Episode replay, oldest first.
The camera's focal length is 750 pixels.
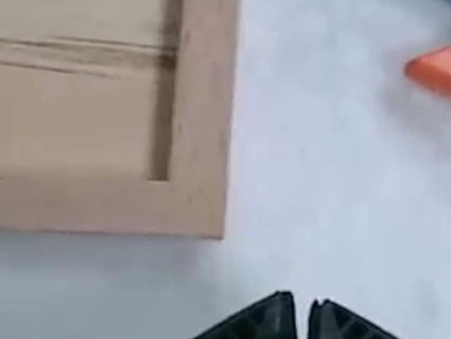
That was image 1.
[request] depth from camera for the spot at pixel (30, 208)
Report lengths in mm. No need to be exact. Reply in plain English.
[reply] About 127 millimeters.
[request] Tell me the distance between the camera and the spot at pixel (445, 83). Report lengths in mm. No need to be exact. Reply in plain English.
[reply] Somewhere near 129 millimeters.
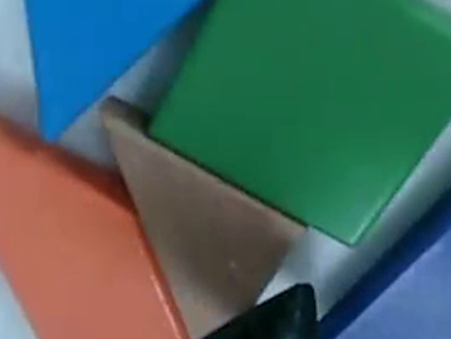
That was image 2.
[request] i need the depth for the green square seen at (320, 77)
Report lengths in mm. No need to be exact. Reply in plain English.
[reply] The green square seen at (320, 77) sits about 109 millimeters away.
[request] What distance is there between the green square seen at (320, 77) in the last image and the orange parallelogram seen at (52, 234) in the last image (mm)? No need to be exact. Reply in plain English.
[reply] About 54 millimeters.
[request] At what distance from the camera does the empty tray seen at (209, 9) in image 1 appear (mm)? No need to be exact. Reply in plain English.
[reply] That's 128 millimeters.
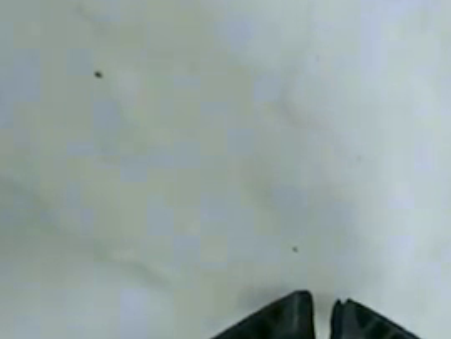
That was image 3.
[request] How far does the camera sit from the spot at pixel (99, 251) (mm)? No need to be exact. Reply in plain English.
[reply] 124 millimeters, roughly.
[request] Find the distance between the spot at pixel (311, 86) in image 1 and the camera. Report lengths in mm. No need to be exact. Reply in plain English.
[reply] That's 134 millimeters.
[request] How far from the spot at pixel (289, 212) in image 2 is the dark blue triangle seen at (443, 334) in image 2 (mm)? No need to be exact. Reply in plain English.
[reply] Roughly 35 millimeters in a straight line.
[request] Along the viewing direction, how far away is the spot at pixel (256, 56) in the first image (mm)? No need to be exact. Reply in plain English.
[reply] Roughly 134 millimeters.
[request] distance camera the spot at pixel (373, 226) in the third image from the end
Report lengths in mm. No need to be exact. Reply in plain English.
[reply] 132 millimeters.
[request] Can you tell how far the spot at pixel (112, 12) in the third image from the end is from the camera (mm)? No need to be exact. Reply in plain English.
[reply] I'd estimate 130 millimeters.
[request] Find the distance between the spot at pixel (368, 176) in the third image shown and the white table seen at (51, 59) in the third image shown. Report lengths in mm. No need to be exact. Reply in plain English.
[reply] My estimate is 47 millimeters.
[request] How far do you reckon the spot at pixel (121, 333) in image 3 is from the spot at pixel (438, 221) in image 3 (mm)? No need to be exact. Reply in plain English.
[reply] The distance is about 56 millimeters.
